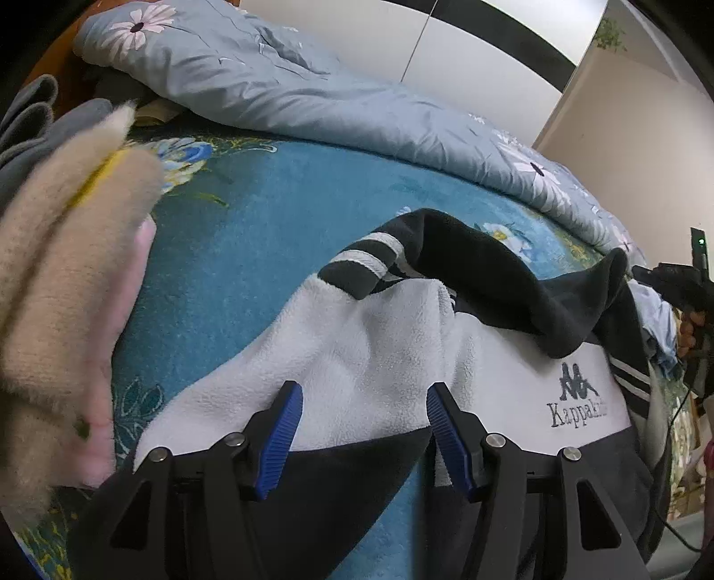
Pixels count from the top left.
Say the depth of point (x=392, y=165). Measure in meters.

Estimated at 0.394 meters.

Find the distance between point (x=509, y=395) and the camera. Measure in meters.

Estimated at 0.189 meters.

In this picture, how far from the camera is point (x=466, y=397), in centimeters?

15.8 centimeters, roughly.

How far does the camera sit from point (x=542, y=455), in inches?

Point (x=542, y=455) sits about 2.7 inches away.

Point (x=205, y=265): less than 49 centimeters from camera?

yes

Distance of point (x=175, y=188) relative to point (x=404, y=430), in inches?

approx 13.1 inches

